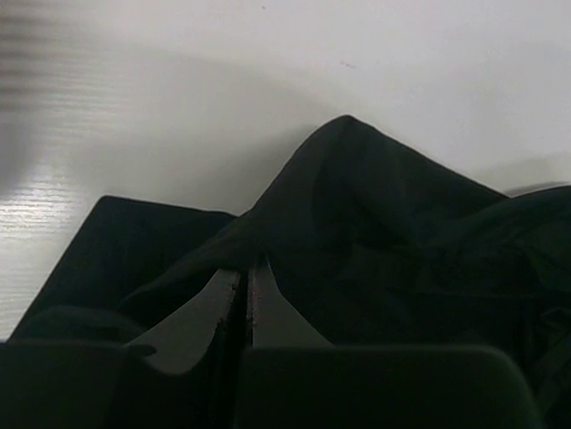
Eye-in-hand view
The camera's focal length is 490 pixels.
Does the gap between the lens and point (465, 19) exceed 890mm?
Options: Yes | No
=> No
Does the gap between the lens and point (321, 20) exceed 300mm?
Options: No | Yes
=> Yes
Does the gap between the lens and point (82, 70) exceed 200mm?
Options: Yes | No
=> Yes
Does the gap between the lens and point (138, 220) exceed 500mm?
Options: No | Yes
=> No
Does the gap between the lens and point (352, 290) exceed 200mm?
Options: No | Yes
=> Yes
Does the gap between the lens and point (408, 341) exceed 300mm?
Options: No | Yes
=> Yes
